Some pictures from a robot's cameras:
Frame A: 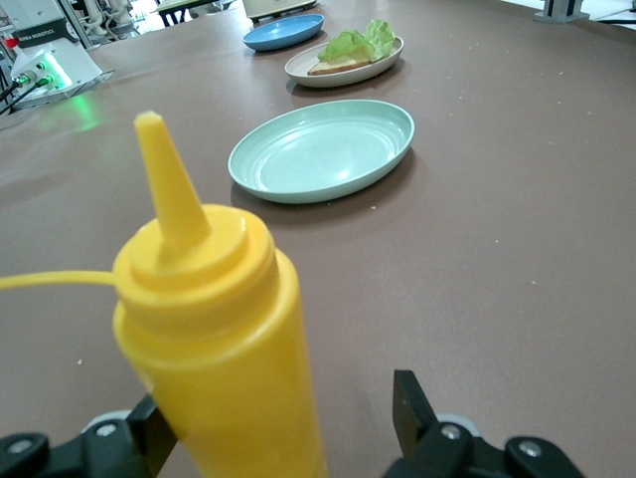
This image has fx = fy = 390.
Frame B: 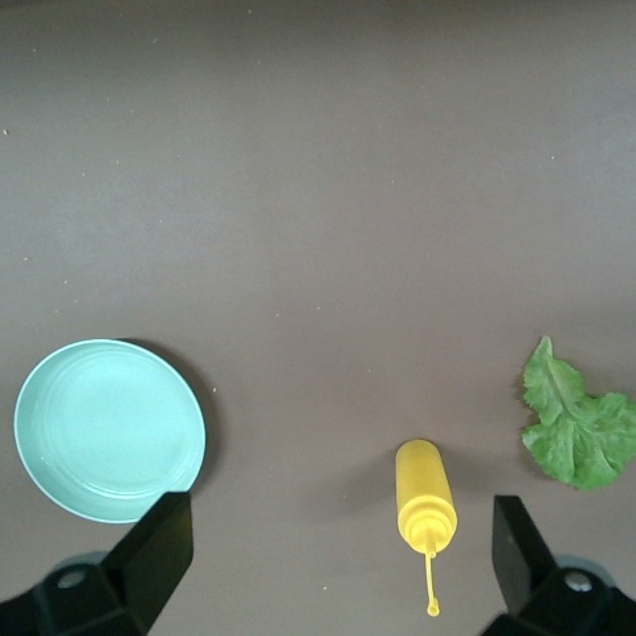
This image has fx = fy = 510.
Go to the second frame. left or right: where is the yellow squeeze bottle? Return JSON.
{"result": "right"}
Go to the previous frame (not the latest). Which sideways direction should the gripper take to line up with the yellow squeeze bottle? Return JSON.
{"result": "left"}
